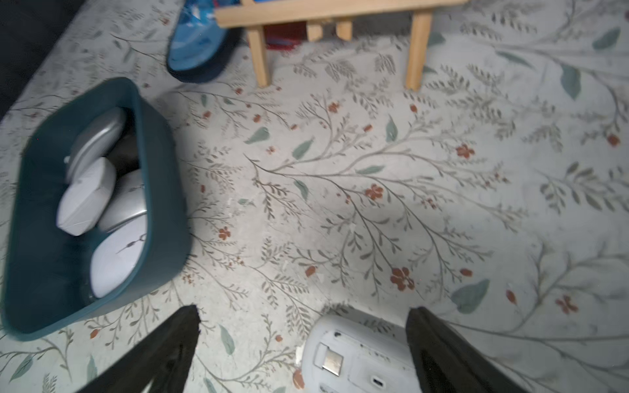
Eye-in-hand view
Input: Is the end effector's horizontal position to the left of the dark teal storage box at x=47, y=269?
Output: No.
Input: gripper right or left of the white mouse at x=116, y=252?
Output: Right.
